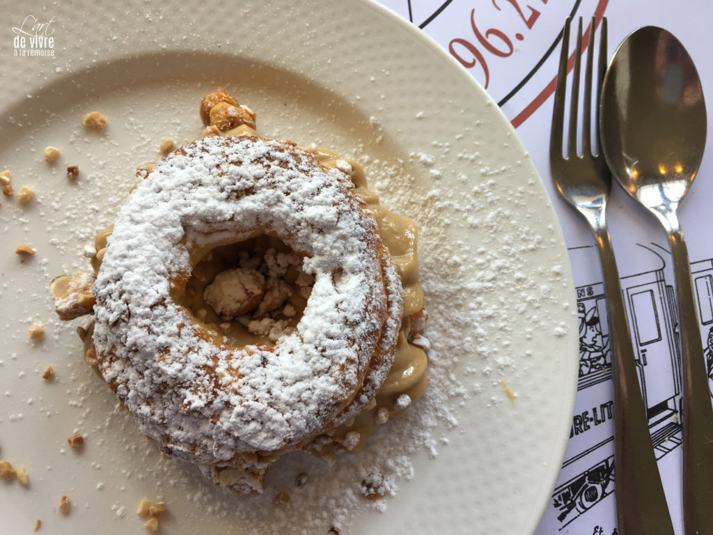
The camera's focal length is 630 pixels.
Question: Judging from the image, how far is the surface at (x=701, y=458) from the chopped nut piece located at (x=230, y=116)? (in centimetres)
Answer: around 18.5 cm

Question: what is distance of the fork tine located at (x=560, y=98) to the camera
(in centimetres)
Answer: around 21.2 cm

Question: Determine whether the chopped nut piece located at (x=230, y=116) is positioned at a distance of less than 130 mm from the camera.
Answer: no

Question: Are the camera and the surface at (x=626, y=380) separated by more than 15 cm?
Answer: yes

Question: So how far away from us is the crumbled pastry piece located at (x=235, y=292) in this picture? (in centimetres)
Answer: around 17.6 cm

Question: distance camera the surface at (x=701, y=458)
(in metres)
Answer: around 0.199 m

